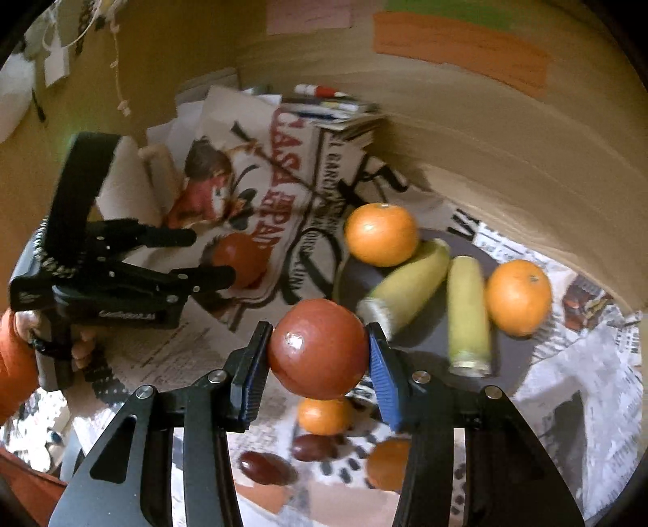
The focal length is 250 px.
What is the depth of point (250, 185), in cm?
28.2
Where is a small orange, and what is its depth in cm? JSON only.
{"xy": [381, 233], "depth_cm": 18.5}
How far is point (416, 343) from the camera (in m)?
0.178
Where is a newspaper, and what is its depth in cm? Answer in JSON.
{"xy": [302, 216], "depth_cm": 29.3}
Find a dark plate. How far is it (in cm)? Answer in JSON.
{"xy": [424, 339], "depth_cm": 18.0}
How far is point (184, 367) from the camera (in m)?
0.162
